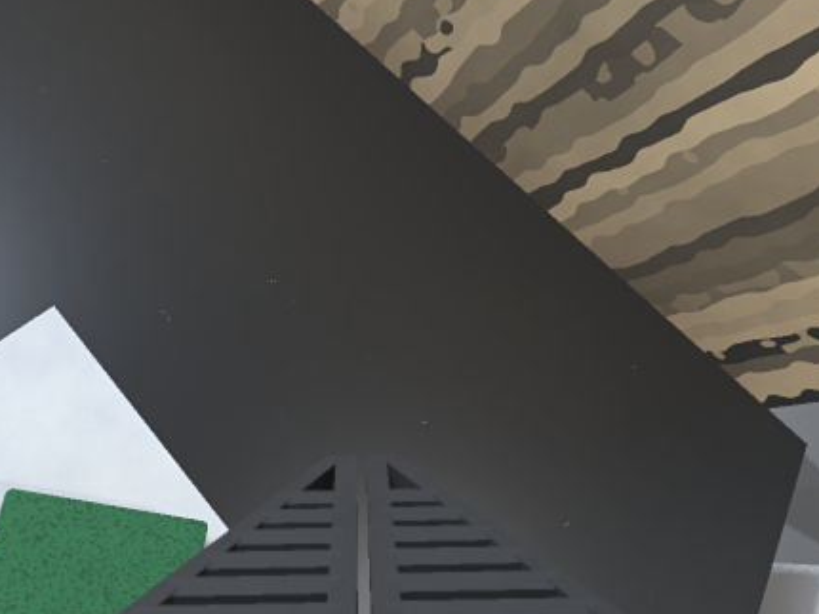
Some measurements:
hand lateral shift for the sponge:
left by 12.5 cm
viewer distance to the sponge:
34.4 cm
